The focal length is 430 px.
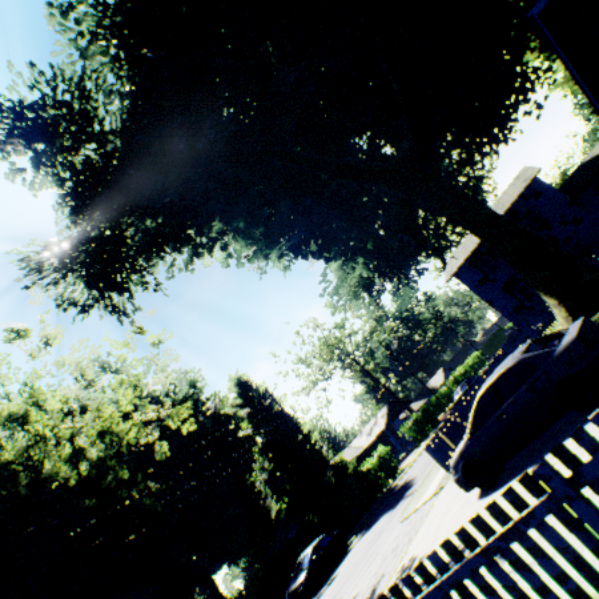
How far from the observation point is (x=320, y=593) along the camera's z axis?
20773mm

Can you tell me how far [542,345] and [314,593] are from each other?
66.7 feet

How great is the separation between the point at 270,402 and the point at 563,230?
102 ft

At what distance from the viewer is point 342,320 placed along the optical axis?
7473cm

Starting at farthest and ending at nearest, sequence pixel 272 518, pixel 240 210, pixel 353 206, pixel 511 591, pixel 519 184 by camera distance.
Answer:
pixel 272 518 > pixel 519 184 > pixel 353 206 > pixel 240 210 > pixel 511 591

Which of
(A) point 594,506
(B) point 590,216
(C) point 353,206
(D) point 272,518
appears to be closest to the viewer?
(A) point 594,506

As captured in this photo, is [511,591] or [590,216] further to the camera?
[590,216]

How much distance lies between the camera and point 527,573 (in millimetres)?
3452

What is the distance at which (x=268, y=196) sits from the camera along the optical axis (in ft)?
60.3

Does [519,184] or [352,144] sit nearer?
[352,144]

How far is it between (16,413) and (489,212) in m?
26.1

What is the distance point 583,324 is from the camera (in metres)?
8.64

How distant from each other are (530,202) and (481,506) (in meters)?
30.1

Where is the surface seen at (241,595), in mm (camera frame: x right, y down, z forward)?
(-3218, 16620, 25272)

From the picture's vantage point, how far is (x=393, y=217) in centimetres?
2466

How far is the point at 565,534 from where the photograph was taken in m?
5.33

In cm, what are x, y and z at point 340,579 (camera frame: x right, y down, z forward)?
(175, 1170, 1861)

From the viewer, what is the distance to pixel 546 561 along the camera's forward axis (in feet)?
11.0

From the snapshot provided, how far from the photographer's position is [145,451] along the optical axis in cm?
5151

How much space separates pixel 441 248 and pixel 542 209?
38.3 ft

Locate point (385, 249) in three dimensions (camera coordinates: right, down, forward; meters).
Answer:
(5.10, -3.04, 24.85)

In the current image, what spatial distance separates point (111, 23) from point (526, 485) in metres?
19.0

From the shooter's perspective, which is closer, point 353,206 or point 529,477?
point 529,477
